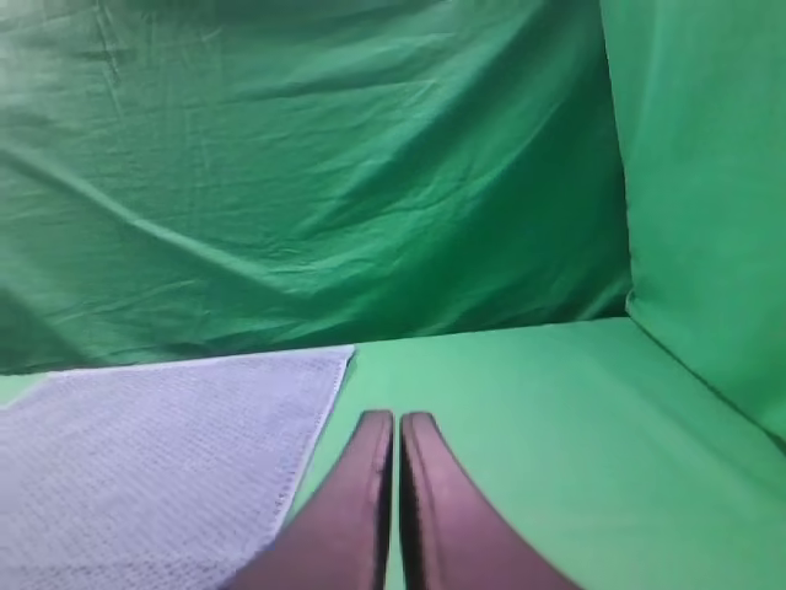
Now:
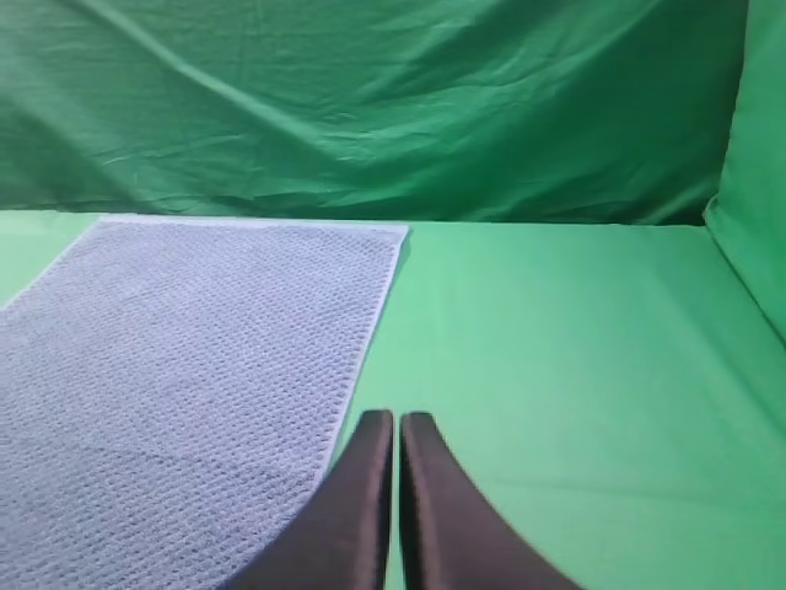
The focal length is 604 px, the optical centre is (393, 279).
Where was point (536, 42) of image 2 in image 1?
[448, 170]
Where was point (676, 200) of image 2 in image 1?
[599, 298]
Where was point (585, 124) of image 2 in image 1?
[503, 236]
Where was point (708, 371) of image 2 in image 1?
[648, 423]
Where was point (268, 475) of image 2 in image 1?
[204, 568]
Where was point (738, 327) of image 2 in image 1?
[671, 385]
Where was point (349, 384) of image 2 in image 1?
[295, 477]
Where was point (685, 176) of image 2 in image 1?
[602, 274]
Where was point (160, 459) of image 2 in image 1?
[87, 570]
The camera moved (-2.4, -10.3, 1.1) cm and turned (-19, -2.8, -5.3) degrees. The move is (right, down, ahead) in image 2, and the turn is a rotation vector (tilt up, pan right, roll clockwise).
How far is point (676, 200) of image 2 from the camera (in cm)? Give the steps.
In image 1: (599, 298)
Lens distortion: small
Corrected for the turn = (599, 298) rotated by (19, 2.8, 5.3) degrees = (649, 113)
Parallax in y = 113 − 200 = -87 px
Pixels from centre = 113 − 279 = -166 px
Depth = (focal length × move down − pixels from centre × move ahead) ÷ parallax = (604 × (-10.3) − (-166) × 1.1) ÷ (-87) = (-6221.2 − (-182.6)) ÷ (-87) = -6038.6 ÷ (-87) = 69.4 cm
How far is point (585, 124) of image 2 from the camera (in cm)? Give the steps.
In image 1: (503, 236)
Lens distortion: small
Corrected for the turn = (503, 236) rotated by (19, 2.8, 5.3) degrees = (558, 34)
Parallax in y = 34 − 124 = -90 px
Pixels from centre = 34 − 279 = -245 px
Depth = (focal length × move down − pixels from centre × move ahead) ÷ parallax = (604 × (-10.3) − (-245) × 1.1) ÷ (-90) = (-6221.2 − (-269.5)) ÷ (-90) = -5951.7 ÷ (-90) = 66.1 cm
